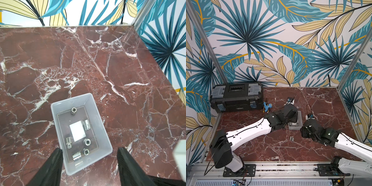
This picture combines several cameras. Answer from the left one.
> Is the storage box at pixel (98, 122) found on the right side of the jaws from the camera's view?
yep
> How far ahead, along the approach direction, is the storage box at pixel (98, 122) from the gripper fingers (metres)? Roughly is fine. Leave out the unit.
0.15
